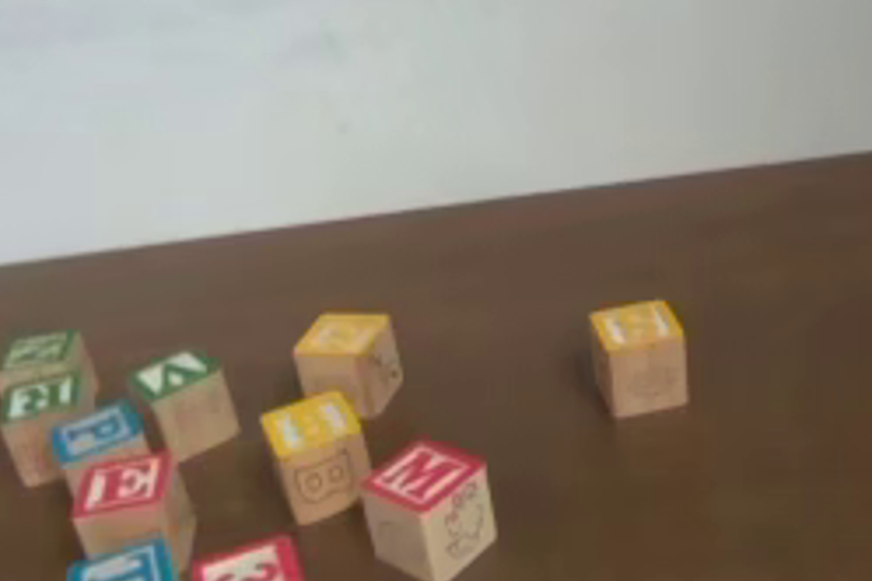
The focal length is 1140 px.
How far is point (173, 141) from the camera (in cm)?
60.7
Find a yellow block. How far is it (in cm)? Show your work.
Position in the image: (306, 425)
Endpoints: (271, 438), (350, 411)
Span in the image = sqrt((350 - 271)^2 + (438 - 411)^2) = 83 px
Physical span ≈ 2.9 cm
Depth = focal length * physical span / span in the image = 1140 * 2.9 / 83 = 39.8 cm
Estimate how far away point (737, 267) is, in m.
0.530
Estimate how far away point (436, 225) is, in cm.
61.2
